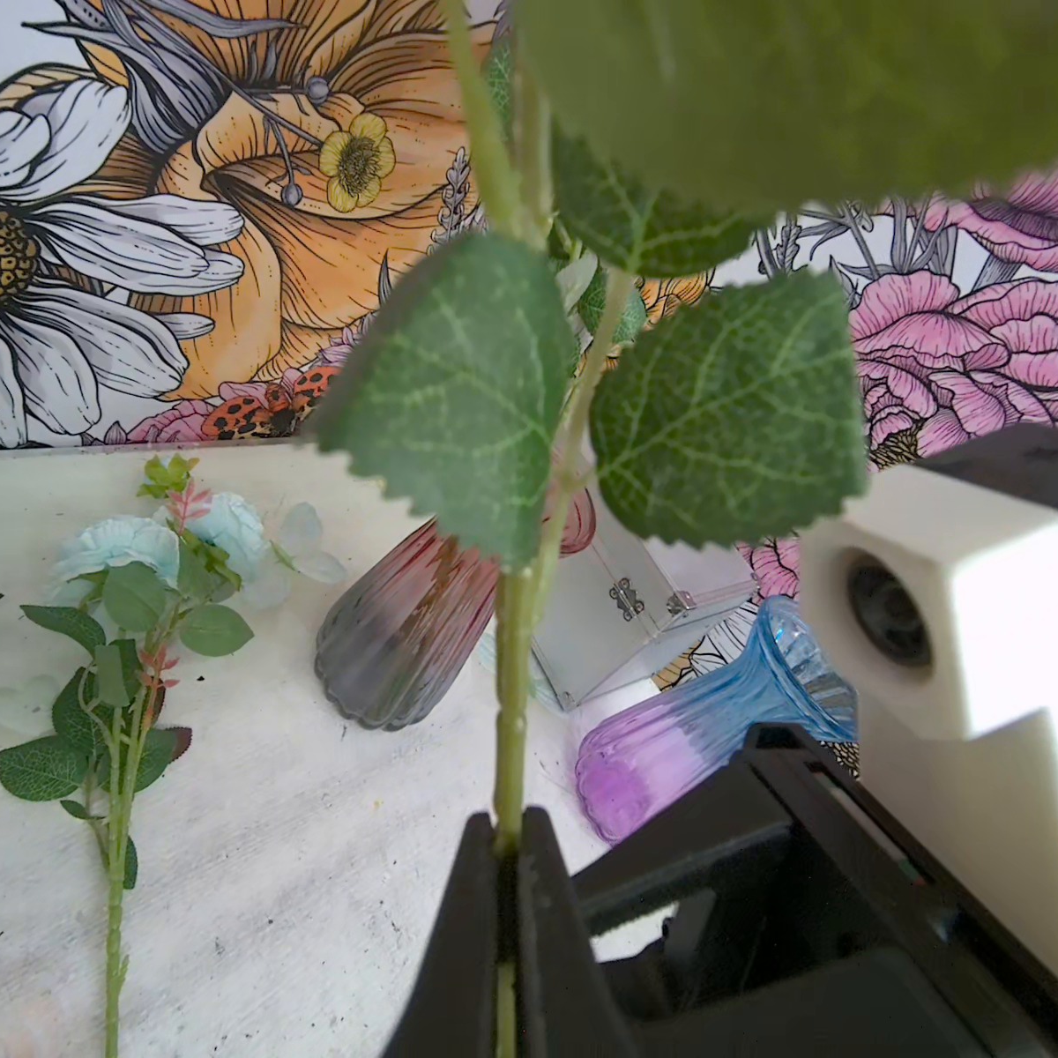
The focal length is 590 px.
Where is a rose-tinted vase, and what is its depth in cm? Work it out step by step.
Position in the image: (405, 626)
Edges: (348, 589), (461, 667)
Span in the image = √((461 - 348)² + (667 - 589)²) = 137 px
Real span ≈ 9.2 cm
Distance from the camera = focal length × real span / span in the image = 590 × 9.2 / 137 = 39.6 cm
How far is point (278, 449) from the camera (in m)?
0.561
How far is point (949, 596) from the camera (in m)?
0.080
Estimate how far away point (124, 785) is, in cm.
32.0
